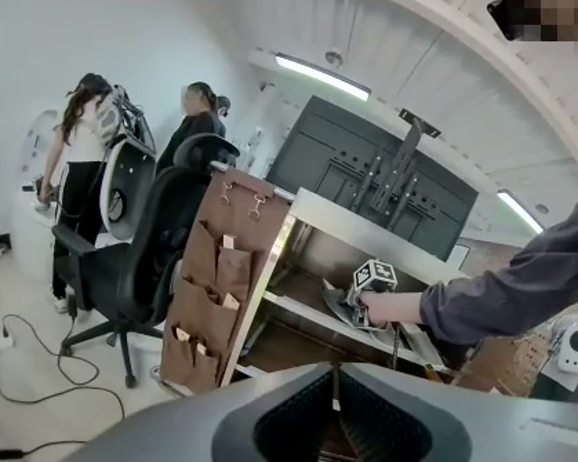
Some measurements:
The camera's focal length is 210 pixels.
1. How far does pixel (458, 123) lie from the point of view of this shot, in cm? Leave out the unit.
201.5
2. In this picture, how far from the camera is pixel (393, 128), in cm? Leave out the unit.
292.1
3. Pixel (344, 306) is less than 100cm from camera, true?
Yes.
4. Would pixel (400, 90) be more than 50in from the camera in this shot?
Yes.
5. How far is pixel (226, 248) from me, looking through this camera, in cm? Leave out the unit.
56.6
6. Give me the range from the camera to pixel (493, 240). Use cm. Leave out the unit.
348.6
